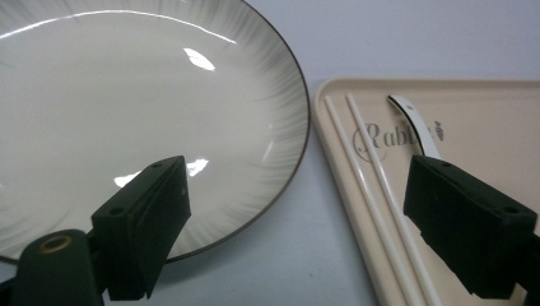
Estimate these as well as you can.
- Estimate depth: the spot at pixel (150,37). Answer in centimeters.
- 17.9 cm
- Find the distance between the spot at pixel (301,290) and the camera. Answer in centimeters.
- 14.6 cm
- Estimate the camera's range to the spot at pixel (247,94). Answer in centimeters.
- 18.0 cm
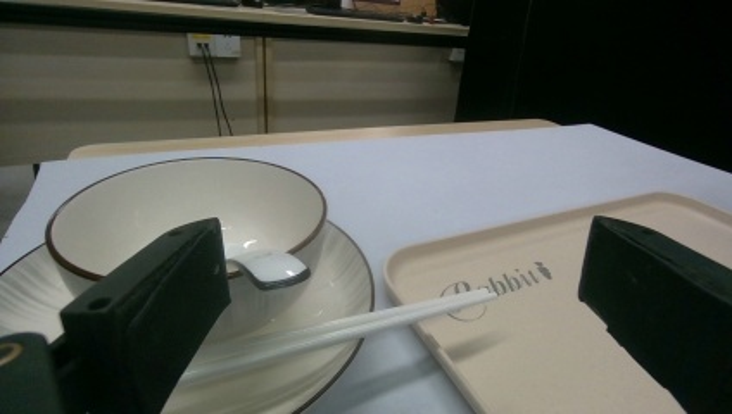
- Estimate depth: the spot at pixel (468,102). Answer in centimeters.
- 158.4 cm
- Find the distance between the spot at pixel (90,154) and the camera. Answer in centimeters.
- 43.0 cm
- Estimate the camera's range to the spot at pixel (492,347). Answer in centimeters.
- 20.9 cm
